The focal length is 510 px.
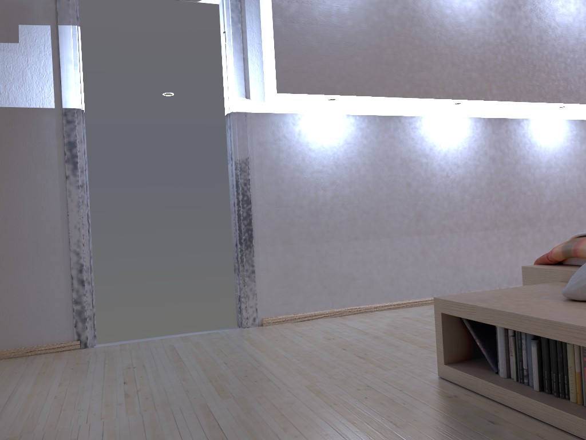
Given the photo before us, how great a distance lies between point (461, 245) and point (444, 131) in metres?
0.82

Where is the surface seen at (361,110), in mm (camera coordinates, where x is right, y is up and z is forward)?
(459, 729, 3376)

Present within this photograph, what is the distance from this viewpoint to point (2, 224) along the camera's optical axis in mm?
2641

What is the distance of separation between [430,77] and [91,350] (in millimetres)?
2619

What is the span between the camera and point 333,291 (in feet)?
10.7

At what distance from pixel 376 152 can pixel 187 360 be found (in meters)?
1.83

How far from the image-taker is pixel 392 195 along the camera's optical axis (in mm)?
3439

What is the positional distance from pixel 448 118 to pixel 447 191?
518 millimetres

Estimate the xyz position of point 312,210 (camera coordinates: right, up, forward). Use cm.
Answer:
(13, 6, 324)

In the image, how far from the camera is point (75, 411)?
5.87 ft

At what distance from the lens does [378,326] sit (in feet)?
9.50

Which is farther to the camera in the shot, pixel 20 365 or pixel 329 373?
pixel 20 365

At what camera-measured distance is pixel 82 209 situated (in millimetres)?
2771

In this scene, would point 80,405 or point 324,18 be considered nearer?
point 80,405

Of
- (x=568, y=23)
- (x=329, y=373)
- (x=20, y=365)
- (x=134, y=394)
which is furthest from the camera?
(x=568, y=23)

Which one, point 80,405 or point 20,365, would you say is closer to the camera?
point 80,405

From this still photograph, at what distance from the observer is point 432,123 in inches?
140

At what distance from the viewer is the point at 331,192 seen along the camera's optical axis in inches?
129

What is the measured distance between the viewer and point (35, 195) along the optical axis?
8.85ft

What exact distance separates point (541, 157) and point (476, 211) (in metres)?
0.74

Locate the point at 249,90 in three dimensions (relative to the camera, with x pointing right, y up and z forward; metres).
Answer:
(-0.27, 0.79, 3.12)

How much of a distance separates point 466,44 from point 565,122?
1203mm

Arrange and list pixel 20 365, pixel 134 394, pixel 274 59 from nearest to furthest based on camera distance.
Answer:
pixel 134 394 < pixel 20 365 < pixel 274 59
